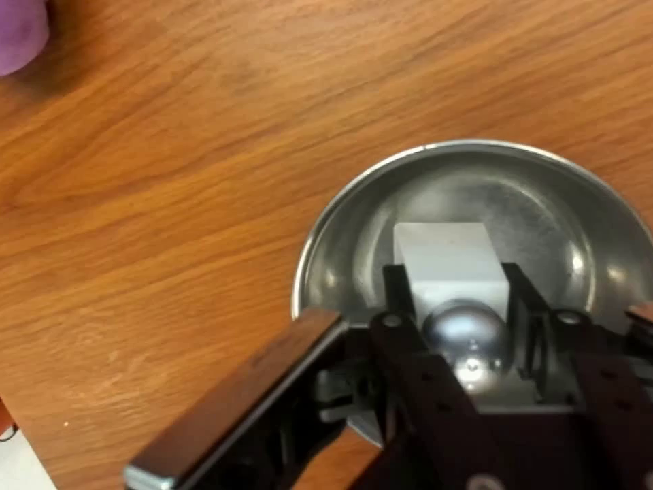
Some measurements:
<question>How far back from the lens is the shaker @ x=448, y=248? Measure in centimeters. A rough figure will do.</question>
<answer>16 cm</answer>
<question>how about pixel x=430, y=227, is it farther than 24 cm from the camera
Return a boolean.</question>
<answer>false</answer>
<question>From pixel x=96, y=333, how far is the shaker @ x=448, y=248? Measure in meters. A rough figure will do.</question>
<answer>0.19 m</answer>
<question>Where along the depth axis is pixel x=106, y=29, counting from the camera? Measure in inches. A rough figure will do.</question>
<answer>8 in</answer>
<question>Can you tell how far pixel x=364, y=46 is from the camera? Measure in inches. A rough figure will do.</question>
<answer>7 in</answer>
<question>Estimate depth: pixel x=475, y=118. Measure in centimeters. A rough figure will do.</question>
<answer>19 cm</answer>
